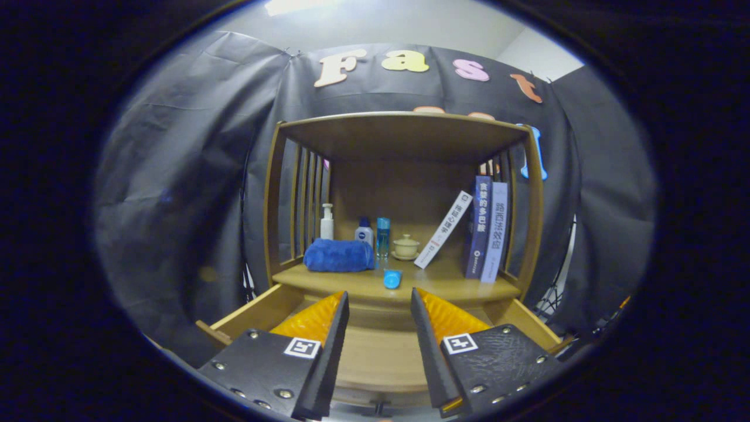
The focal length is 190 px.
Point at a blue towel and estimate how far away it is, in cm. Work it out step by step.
Position in the image: (331, 255)
Edge pixels: (304, 254), (373, 254)
Span in pixels = 373 - 304 = 69 px
Real span: about 16.4 cm
Depth = focal length * real span / span in pixels = 190 * 16.4 / 69 = 45.2 cm
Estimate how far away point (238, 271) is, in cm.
59.6
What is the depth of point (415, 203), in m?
0.645
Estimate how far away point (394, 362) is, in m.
0.254
